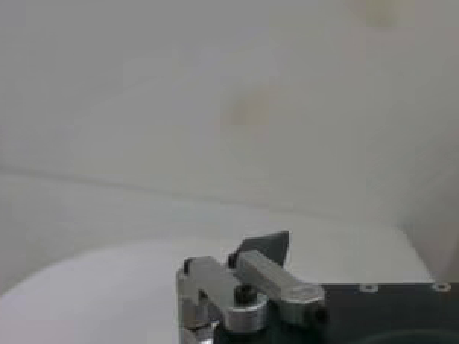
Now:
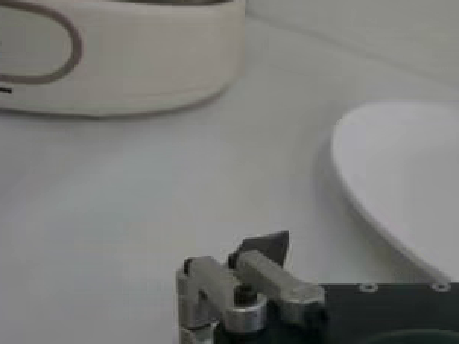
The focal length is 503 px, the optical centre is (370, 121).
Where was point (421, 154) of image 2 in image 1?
[117, 306]
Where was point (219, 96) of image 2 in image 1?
out of view
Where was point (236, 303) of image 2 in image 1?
on the gripper
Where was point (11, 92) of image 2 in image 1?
out of view
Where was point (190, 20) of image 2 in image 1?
out of view
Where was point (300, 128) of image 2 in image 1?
out of view
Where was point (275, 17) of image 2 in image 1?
out of view
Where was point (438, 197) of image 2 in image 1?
out of view
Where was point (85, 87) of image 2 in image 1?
out of view
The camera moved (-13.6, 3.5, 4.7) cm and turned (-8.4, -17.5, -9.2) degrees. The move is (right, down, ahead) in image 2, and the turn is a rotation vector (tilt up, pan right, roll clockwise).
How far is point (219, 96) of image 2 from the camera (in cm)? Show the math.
Same point in image 1: out of view, so can't triangulate
Depth by eye ~ 44.8 cm
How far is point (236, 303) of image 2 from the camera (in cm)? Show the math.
Same point in image 1: it moves with the camera, so can't triangulate
Depth by eye ~ 14.5 cm
